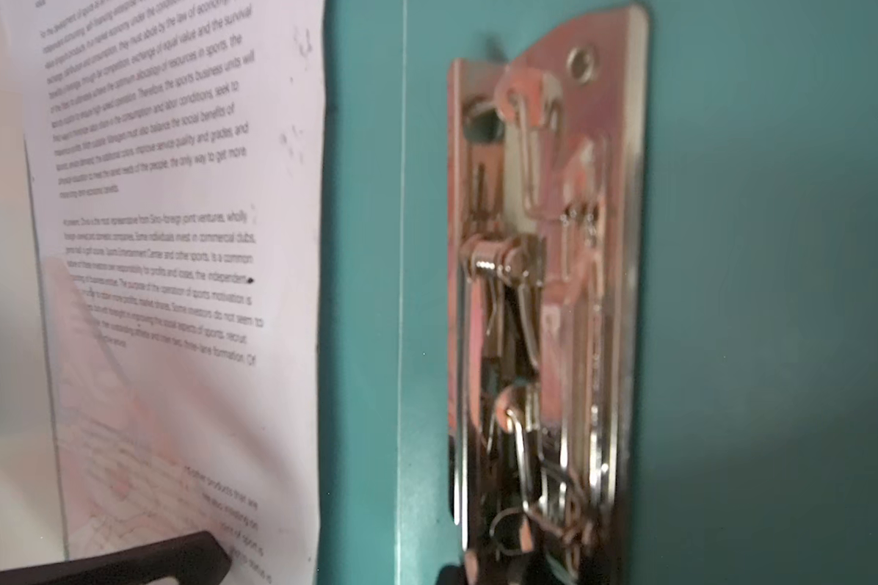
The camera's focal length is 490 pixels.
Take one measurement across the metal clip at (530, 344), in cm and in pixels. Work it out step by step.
Physical span ≈ 3.5 cm
Endpoints: (451, 341), (634, 348)
Apparent span = √((634 - 451)² + (348 - 341)²) = 183 px
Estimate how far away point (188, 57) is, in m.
0.148
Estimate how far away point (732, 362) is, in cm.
7.4
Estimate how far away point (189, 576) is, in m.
0.155
